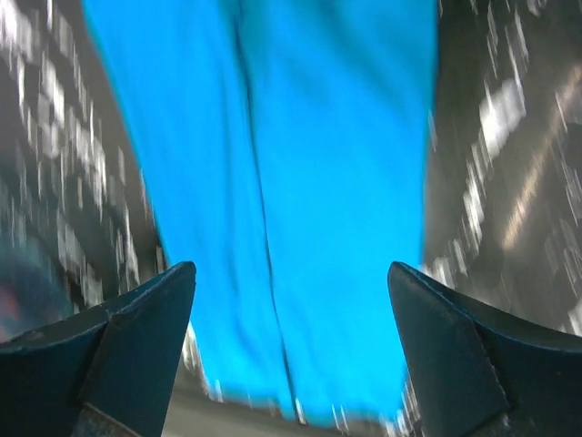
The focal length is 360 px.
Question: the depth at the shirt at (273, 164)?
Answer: 0.248 m

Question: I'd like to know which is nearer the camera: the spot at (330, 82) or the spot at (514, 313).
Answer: The spot at (330, 82)

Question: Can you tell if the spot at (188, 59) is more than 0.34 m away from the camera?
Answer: Nope

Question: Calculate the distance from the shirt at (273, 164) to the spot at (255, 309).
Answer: 0.148 m

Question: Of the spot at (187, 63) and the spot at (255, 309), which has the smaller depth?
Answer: The spot at (187, 63)

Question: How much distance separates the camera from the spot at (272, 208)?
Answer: 0.267 m

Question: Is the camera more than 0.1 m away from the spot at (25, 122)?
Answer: Yep

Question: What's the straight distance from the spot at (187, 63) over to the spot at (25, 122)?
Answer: 0.169 m

